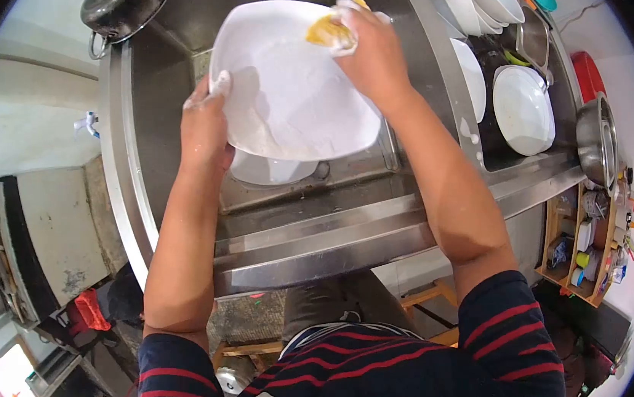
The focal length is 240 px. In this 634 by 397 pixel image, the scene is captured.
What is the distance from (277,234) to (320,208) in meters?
0.251

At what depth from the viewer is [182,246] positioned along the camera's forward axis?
0.225 meters

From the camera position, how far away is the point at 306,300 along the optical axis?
60.5cm

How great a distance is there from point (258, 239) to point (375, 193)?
35.7 cm

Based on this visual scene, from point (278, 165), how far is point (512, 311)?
1.767 feet

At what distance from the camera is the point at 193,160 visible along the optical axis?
221 mm

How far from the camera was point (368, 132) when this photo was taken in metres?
0.312

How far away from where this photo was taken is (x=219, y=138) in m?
0.228

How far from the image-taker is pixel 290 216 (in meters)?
0.549

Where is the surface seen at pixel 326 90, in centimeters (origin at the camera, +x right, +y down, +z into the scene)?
(1.4, -14.9, 29.8)

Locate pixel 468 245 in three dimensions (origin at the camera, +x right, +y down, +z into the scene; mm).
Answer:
(187, 56, 242)

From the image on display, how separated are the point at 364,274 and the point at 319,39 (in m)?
0.677

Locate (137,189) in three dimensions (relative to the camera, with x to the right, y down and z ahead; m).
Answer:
(-0.287, -0.019, 0.296)

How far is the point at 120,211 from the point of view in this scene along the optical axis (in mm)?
279

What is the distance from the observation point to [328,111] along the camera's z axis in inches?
11.85

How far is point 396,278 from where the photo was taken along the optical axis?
137.7 centimetres
